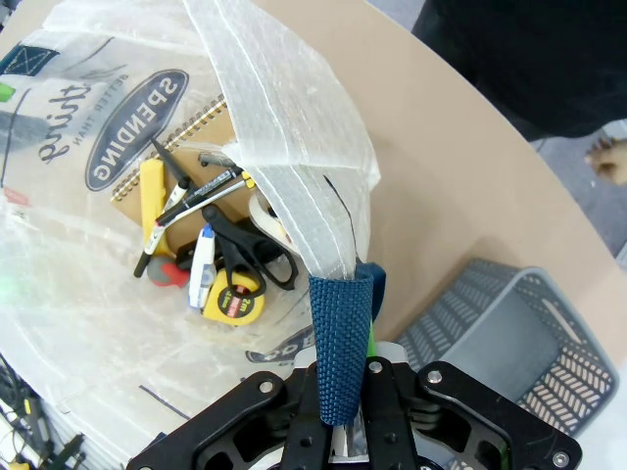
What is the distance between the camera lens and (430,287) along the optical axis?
1.299 ft

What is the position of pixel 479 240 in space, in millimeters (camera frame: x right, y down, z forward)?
(194, -2, 386)

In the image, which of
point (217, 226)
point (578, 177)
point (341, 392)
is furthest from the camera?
point (578, 177)

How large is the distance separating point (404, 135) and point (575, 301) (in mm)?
326

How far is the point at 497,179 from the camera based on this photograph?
1.232ft

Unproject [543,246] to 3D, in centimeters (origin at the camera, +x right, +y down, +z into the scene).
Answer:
(28.8, 0.5, 38.2)

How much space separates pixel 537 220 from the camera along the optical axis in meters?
0.378

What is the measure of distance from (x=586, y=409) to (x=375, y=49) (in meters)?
0.482

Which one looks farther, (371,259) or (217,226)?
(371,259)

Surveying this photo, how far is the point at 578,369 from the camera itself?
334 mm

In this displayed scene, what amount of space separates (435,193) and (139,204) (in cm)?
31.8

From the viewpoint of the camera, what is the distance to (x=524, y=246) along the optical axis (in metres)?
0.383

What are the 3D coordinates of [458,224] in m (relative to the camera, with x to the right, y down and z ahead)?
(0.165, -0.020, 0.385)

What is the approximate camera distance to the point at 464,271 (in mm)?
379

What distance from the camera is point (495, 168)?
0.374 metres

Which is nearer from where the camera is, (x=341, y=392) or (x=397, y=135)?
(x=341, y=392)

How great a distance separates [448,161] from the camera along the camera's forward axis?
1.235 ft

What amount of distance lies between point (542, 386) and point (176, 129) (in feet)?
1.765

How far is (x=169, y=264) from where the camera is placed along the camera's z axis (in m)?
0.363

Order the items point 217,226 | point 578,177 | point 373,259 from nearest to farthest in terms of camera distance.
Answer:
point 217,226, point 373,259, point 578,177

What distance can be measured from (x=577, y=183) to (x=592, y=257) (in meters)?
1.020

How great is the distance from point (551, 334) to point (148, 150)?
0.535 m

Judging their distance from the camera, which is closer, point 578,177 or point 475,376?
point 475,376
